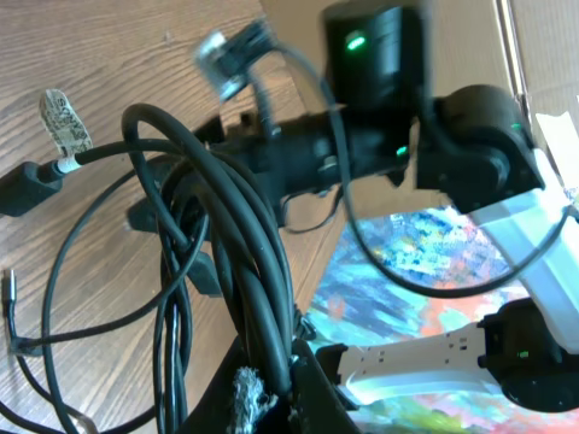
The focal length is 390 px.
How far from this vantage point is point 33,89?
1.309 feet

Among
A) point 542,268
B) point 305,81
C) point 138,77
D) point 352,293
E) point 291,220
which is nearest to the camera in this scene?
point 542,268

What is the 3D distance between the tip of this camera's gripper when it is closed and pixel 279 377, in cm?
1.6

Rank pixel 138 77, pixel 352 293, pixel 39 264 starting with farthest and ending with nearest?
pixel 352 293 → pixel 138 77 → pixel 39 264

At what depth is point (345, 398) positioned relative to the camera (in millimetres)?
500

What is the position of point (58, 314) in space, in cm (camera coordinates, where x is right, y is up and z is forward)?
(-23.2, -9.8, 38.5)

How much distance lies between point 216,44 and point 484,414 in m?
1.540

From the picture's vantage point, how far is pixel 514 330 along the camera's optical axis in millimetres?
394

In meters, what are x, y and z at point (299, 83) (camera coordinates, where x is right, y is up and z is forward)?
(0.023, 0.314, 0.924)

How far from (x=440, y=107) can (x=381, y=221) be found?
815 millimetres

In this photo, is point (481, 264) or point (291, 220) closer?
point (291, 220)

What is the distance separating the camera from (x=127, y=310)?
452 millimetres

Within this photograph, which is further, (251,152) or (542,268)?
(542,268)

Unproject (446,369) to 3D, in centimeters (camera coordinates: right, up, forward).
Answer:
(16.6, -16.2, 41.7)

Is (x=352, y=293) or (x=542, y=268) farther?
(x=352, y=293)

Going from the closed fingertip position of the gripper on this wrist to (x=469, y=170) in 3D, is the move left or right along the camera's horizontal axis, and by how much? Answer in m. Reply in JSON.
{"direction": "right", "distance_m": 0.122}

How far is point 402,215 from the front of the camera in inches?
40.89

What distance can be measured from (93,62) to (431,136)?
0.414 m

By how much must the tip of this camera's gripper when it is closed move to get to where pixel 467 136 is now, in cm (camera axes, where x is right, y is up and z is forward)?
(11.7, 8.5, 15.7)

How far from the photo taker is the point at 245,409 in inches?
2.71

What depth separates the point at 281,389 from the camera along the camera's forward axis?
0.258 ft

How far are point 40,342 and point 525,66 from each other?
0.887m

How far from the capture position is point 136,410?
0.441m

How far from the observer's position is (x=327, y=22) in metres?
0.246

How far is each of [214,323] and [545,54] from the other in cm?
75.9

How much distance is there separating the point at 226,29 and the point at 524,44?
0.553m

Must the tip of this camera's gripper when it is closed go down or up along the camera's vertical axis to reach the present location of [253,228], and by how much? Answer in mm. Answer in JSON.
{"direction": "up", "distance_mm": 31}
